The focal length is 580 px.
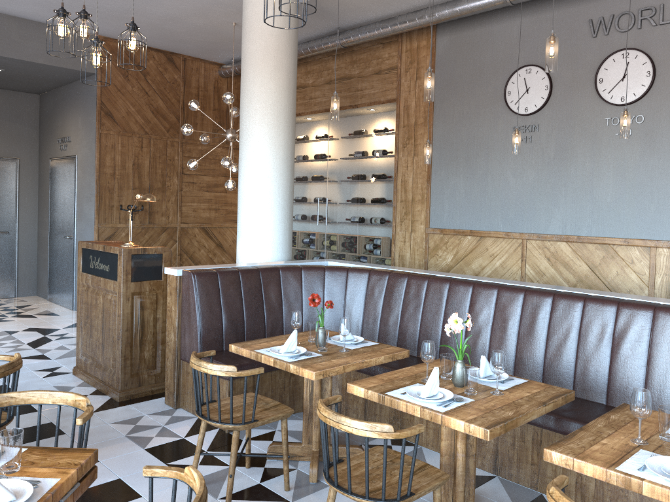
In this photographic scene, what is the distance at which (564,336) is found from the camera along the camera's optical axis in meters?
3.88

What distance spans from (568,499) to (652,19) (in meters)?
5.24

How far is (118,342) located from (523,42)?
5251mm

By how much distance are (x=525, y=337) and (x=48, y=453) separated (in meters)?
3.08

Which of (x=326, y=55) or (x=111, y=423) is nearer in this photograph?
(x=111, y=423)

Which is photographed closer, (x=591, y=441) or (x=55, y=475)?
(x=55, y=475)

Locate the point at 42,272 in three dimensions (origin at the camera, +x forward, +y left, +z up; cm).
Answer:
(999, 503, -79)

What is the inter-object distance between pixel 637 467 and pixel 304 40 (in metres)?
7.27

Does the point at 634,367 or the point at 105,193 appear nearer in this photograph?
the point at 634,367

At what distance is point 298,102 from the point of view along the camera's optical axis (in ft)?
30.5

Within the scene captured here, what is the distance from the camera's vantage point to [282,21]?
592 cm

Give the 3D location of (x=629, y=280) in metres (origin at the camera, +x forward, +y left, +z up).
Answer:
(5.70, -2.89, -0.54)

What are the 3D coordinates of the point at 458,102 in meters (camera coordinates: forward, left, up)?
(7.13, -1.52, 1.52)

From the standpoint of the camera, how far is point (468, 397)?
288cm

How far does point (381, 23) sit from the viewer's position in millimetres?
7113

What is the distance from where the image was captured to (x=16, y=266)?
32.7 ft

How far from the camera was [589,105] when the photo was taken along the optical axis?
19.7ft

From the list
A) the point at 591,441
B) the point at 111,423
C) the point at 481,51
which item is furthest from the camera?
the point at 481,51

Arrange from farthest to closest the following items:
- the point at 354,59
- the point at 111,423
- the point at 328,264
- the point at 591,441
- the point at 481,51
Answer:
1. the point at 354,59
2. the point at 481,51
3. the point at 328,264
4. the point at 111,423
5. the point at 591,441

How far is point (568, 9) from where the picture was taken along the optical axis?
615cm

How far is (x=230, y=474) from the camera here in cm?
317

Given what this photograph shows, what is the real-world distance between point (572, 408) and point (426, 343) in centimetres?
115

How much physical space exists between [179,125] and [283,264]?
15.4 ft
